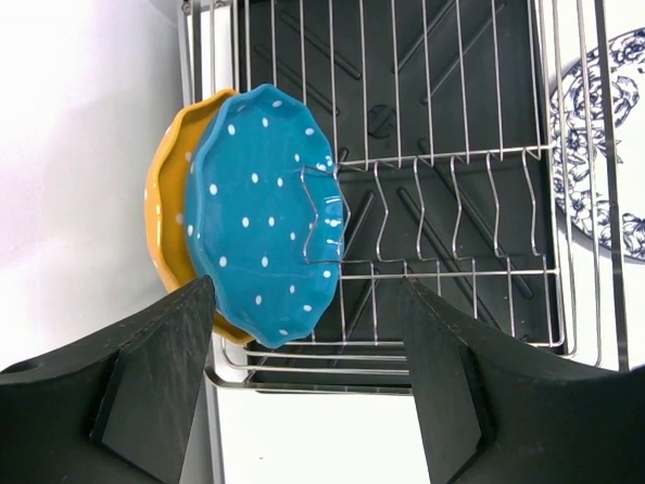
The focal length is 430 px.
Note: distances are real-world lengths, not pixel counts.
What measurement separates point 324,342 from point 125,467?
32.9 centimetres

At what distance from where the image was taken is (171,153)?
0.892ft

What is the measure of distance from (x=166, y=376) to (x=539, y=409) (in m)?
0.085

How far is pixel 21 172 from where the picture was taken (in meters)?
0.370

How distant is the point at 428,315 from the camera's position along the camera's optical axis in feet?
0.359

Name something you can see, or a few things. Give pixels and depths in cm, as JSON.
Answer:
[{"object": "dotted blue plate", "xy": [261, 217], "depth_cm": 32.2}, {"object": "yellow plate", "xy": [166, 207], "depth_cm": 26.5}]

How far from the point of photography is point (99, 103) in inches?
18.40

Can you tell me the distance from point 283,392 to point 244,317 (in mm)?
174

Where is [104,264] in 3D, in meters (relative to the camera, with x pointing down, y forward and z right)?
(0.024, 0.453, -0.232)

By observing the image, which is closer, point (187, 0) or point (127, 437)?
point (127, 437)

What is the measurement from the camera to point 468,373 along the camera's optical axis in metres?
0.080

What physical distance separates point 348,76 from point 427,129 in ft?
0.315

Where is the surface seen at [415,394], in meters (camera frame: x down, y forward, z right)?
(0.045, 0.126, 0.028)

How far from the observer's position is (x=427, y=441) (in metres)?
0.114

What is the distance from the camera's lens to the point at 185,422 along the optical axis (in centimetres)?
12.0

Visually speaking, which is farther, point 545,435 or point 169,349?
point 169,349

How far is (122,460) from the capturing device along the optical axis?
83mm

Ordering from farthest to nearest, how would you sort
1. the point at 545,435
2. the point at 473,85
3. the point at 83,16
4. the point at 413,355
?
the point at 83,16
the point at 473,85
the point at 413,355
the point at 545,435
